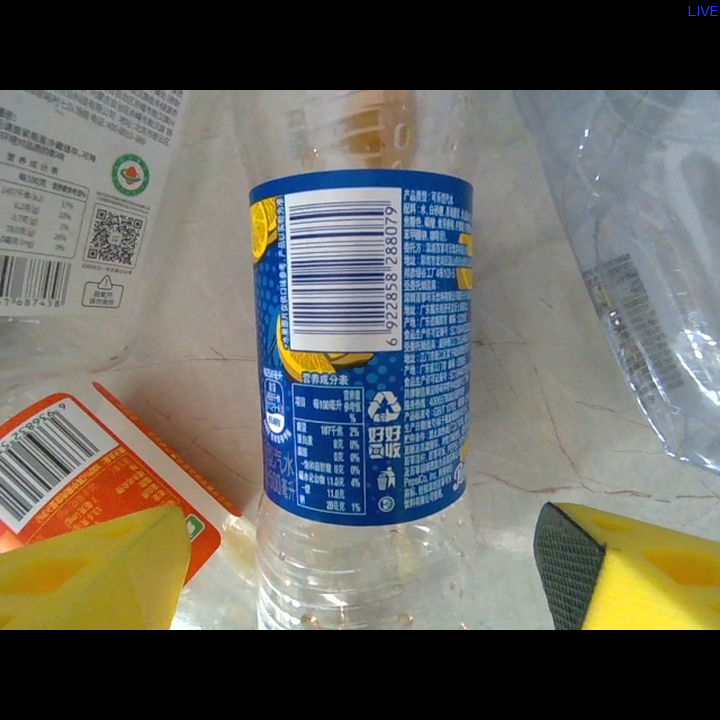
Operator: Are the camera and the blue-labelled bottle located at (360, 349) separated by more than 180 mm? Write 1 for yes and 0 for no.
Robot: 0
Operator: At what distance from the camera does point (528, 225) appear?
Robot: 133 mm
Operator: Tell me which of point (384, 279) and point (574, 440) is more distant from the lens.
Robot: Point (574, 440)
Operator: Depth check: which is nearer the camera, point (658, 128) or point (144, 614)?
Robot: Point (144, 614)
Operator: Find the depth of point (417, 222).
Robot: 91 mm
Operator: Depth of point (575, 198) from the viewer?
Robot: 128 mm
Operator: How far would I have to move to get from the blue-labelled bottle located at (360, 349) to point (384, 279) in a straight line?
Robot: 15 mm
